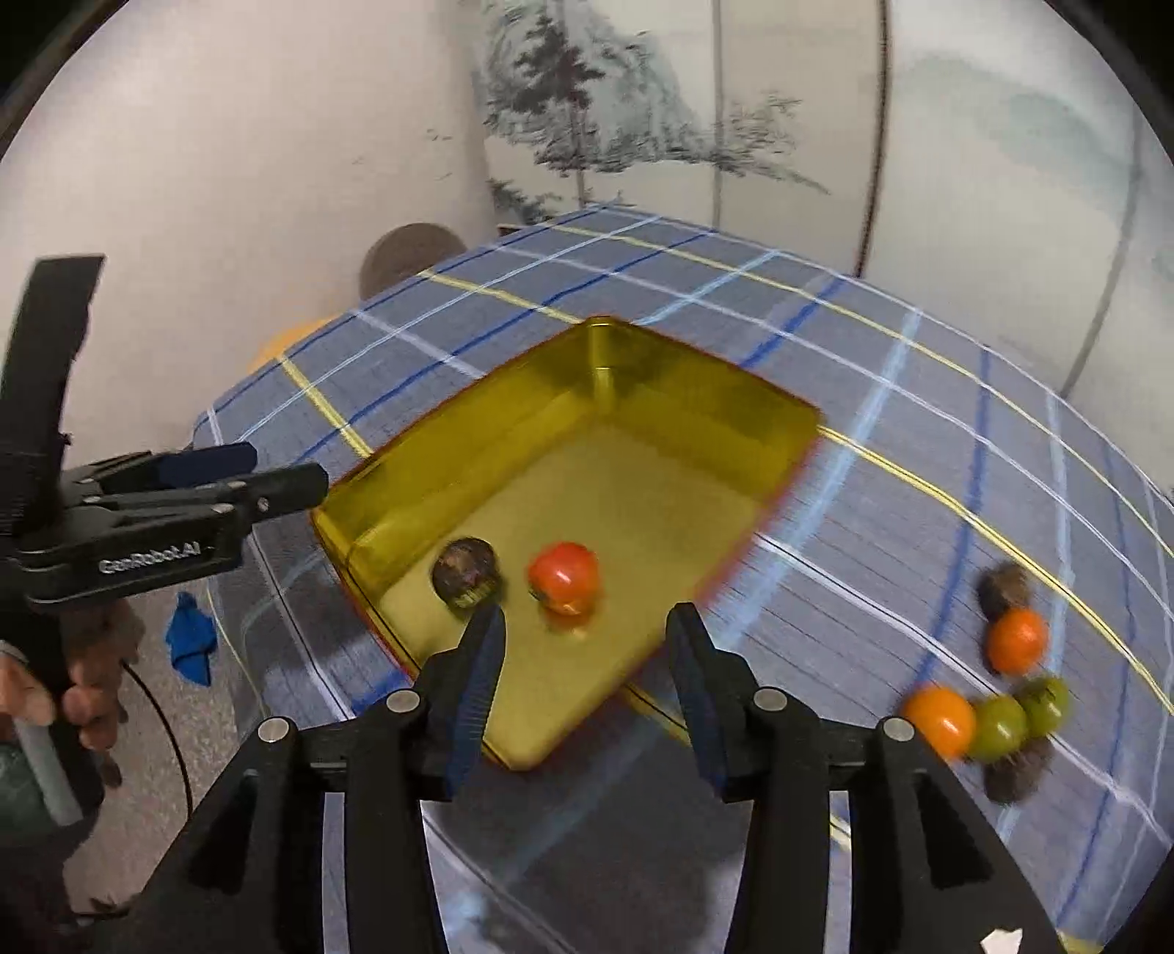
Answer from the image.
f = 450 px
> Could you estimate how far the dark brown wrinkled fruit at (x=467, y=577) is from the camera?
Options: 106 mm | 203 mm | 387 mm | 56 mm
203 mm
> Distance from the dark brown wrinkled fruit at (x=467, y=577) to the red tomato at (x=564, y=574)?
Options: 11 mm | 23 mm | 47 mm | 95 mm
47 mm
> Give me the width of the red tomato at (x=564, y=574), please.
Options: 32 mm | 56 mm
32 mm
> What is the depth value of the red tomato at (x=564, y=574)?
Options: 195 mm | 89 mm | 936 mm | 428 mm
195 mm
